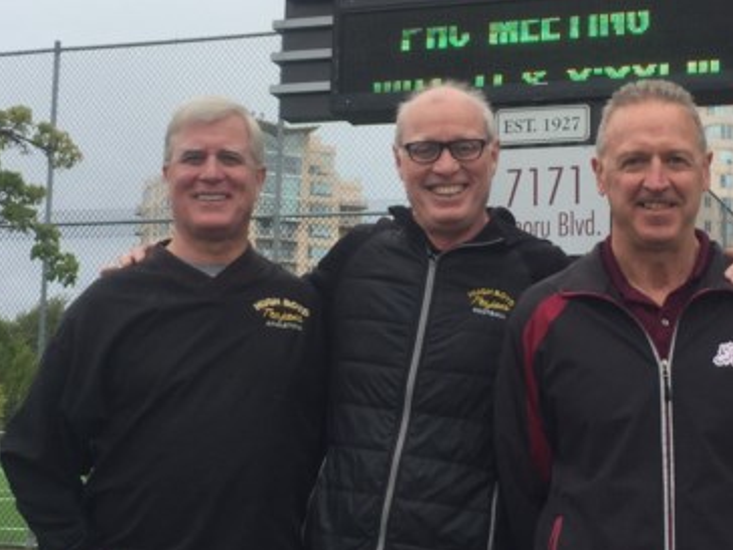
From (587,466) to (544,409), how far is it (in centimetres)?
15

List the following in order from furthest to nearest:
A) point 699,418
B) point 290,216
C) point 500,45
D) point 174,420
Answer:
point 290,216
point 500,45
point 174,420
point 699,418

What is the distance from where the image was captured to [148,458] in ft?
10.1

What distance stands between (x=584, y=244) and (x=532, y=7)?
1206 millimetres

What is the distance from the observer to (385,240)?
3172 mm

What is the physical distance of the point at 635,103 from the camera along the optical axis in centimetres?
278

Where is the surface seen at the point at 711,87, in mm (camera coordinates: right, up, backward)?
(1530, 830, -6364)

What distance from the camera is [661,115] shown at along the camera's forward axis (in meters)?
2.73

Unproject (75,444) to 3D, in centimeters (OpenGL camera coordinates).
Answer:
(-62, -36, -318)

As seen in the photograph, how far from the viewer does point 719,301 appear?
8.68ft

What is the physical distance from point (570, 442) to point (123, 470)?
1.01 m

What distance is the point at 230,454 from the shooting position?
119 inches

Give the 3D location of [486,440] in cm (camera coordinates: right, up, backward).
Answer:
(24, -33, -288)

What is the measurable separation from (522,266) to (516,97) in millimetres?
3721

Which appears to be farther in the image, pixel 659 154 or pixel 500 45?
pixel 500 45

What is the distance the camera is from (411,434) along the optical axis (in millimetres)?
2902

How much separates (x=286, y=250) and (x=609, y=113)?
9.75m

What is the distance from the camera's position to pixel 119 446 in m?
3.11

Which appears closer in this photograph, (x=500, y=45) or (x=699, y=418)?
(x=699, y=418)

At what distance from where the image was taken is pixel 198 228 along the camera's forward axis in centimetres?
320

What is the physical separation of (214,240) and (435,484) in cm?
76

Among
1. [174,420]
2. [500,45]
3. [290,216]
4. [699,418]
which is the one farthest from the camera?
[290,216]

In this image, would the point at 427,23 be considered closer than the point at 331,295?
No
